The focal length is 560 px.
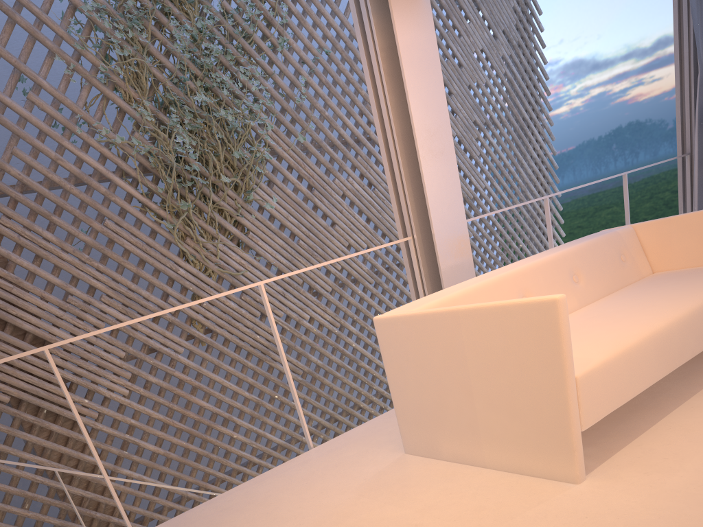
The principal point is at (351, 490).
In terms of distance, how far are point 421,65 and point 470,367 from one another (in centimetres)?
104

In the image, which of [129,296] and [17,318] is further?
[129,296]

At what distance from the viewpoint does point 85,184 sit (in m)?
2.59

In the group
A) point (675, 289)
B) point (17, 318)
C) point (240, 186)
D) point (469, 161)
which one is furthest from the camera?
point (469, 161)

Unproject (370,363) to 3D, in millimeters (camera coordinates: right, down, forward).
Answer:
(128, -860, 3818)

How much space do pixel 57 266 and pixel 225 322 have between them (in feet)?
2.87

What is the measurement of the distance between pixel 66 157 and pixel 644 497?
4161 mm

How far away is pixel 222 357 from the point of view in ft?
10.1

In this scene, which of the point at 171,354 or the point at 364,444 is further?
the point at 171,354

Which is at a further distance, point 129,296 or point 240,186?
point 240,186

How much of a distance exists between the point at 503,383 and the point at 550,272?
1.86 ft

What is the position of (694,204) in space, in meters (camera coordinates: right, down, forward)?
(1.62, -1.36, 2.68)

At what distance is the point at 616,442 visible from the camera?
46.8 inches

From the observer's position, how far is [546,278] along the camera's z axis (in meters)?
1.46

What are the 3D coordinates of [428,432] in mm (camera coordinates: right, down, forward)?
(182, -138, 1342)

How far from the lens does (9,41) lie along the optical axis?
3373 mm

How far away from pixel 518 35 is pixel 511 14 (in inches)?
5.8

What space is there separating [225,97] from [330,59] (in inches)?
34.7

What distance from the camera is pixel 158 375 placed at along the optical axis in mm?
4225

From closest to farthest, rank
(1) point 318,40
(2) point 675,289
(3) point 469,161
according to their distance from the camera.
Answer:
1. (2) point 675,289
2. (1) point 318,40
3. (3) point 469,161

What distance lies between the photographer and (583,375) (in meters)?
1.01

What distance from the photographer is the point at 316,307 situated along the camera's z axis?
11.1 feet

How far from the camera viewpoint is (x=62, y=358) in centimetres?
254
